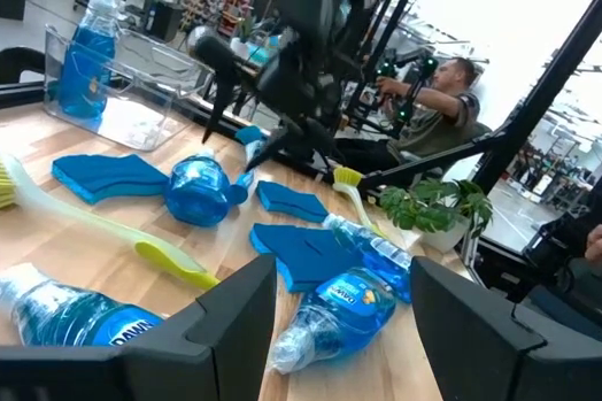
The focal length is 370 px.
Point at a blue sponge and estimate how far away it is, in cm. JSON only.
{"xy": [287, 201], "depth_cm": 57.2}
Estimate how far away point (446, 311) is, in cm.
8.5
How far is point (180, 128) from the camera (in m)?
0.67
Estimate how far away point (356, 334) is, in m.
0.34
